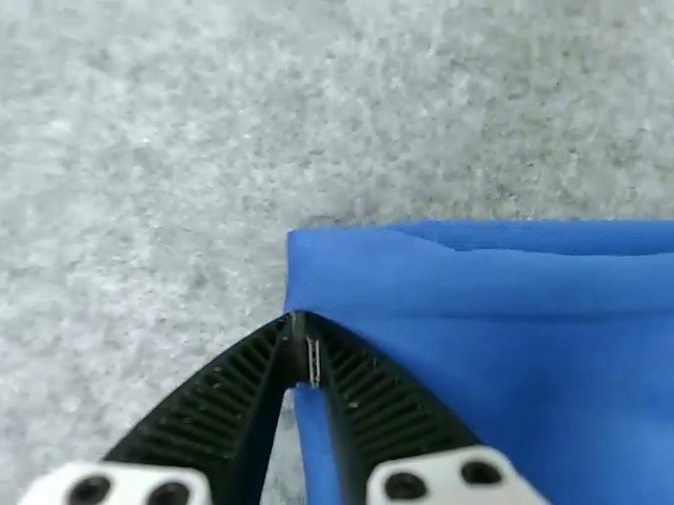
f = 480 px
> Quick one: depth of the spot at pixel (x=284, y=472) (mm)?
122 millimetres
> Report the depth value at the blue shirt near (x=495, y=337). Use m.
0.112 metres
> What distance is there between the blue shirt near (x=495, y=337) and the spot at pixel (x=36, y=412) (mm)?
116 millimetres
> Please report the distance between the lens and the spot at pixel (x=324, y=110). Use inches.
4.5 inches
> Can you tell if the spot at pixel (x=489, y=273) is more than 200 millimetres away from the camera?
no
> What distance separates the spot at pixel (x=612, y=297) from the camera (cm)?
11.0 centimetres
